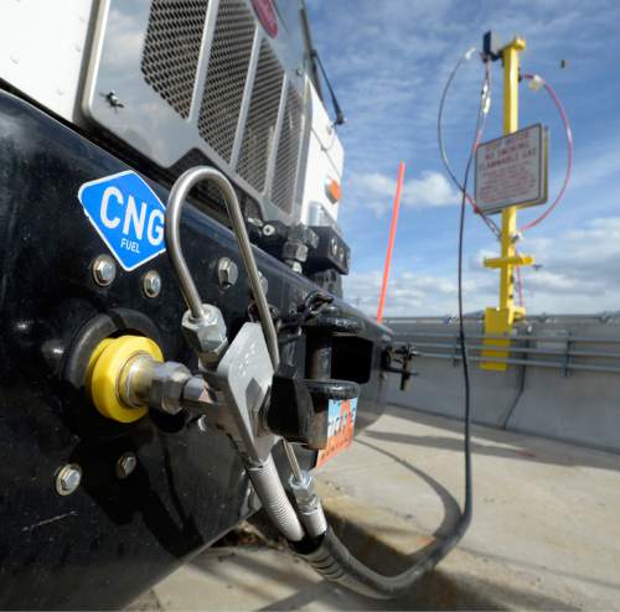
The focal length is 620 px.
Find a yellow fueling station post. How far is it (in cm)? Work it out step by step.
Position in the image: (507, 233)
Edges: (500, 369), (517, 37)
Apparent size = √((517 - 500)² + (369 - 37)²) = 332 px
Actual size ≈ 179.2 cm
Depth = focal length × actual size / apparent size = 620 × 179.2 / 332 = 334.7 cm
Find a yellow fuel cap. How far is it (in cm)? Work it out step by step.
Position in the image: (113, 372)
Edges: (106, 416), (128, 336)
Apparent size = √((128 - 106)² + (416 - 336)²) = 83 px
Actual size ≈ 8.6 cm
Depth = focal length × actual size / apparent size = 620 × 8.6 / 83 = 64.2 cm
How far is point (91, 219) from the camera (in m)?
0.632
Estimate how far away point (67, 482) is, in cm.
61.9
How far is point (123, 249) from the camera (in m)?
0.668
